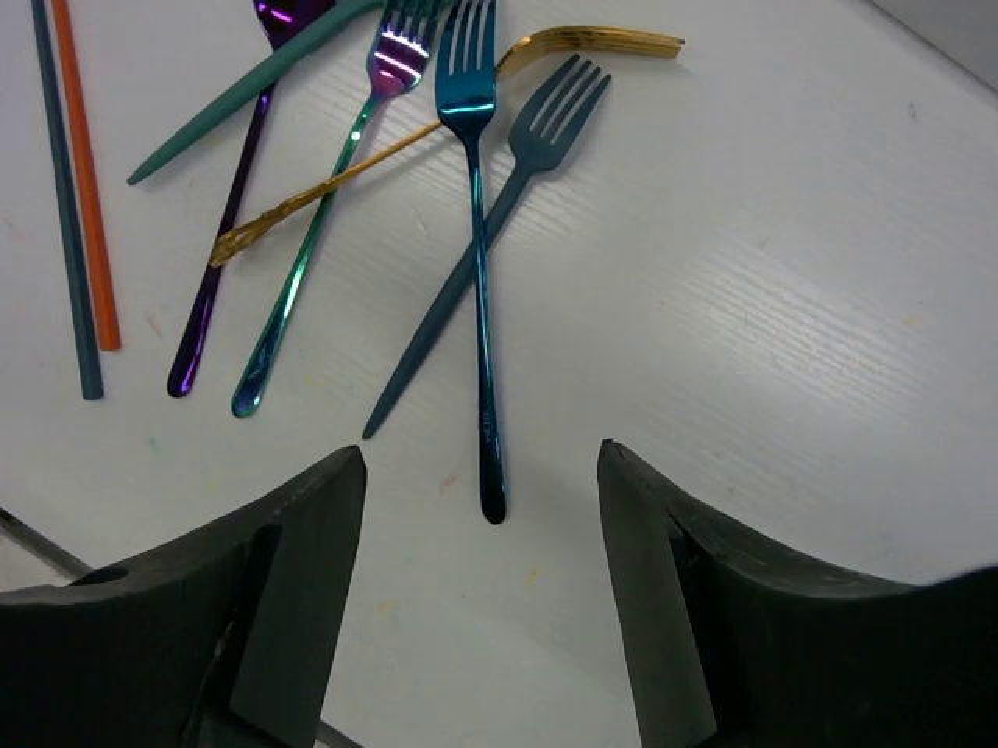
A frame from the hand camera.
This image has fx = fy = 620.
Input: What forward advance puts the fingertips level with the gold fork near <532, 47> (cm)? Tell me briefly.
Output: Approximately 16.8 cm.
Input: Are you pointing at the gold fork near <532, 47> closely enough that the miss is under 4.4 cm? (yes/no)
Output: yes
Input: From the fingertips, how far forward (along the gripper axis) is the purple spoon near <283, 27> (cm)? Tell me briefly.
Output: 18.4 cm along the approach axis.
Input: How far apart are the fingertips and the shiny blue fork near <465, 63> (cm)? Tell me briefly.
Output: Around 16.1 cm to the shiny blue fork near <465, 63>.
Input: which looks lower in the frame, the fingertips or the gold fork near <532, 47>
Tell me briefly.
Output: In the frame, the fingertips appear lower than the gold fork near <532, 47>.
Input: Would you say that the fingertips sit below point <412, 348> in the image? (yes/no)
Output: Yes.
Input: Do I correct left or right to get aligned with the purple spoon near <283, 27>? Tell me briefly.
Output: Left, as far as I can tell.
